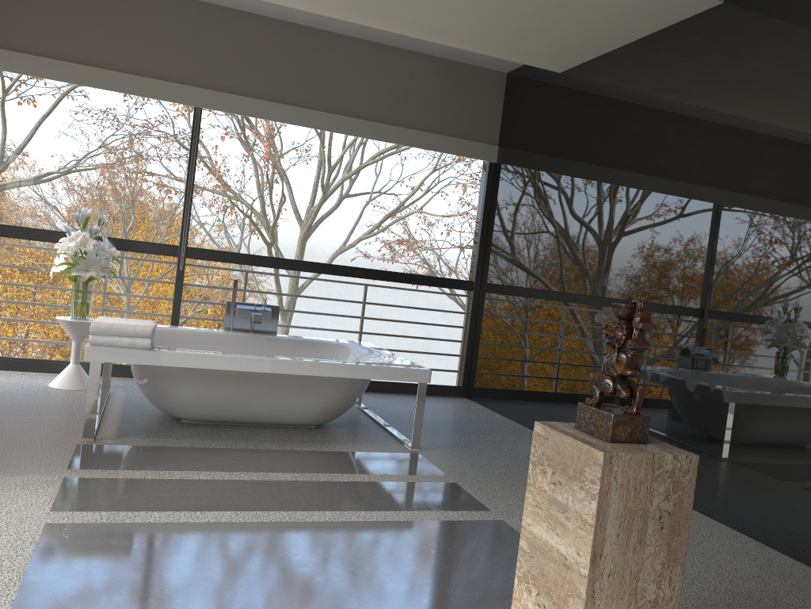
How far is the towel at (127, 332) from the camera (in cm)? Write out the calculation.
Opposite edges: (89, 329), (154, 335)
Real size ≈ 35.8 cm
Size in the image = √((154 - 89)² + (335 - 329)²) = 65 px
Focal length ≈ 700 px
Depth = focal length · real size / size in the image = 700 · 35.8 / 65 = 385.5 cm
